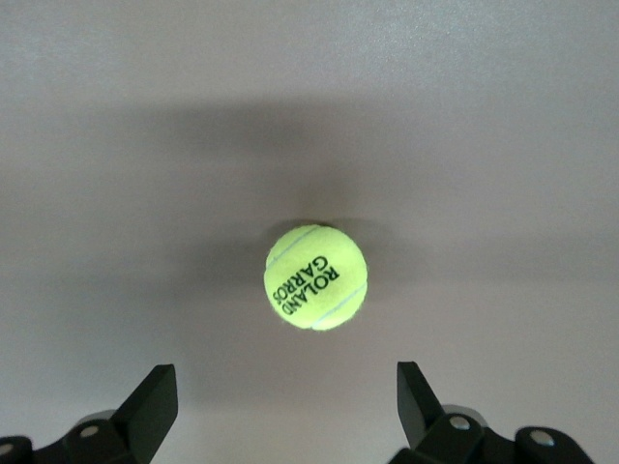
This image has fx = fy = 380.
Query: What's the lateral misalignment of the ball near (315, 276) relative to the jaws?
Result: 14 millimetres to the right
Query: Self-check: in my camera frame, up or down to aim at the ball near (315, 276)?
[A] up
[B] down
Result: A
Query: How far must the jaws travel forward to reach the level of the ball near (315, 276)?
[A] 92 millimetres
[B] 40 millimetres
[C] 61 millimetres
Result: C
